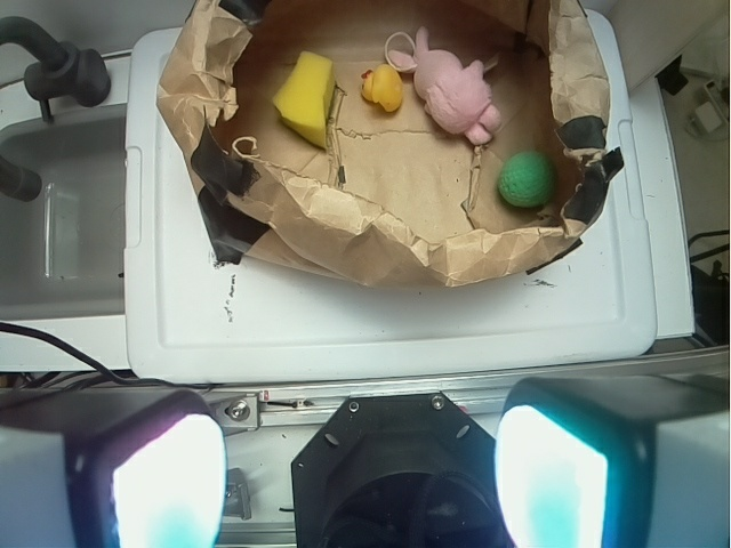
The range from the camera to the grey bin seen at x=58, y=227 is 31.0 cm.
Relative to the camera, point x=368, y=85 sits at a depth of 29.1 cm.
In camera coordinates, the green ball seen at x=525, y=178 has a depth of 26.3 cm.
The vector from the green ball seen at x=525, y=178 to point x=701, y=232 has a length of 18.2 cm.
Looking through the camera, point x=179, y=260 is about 30.1 cm away.
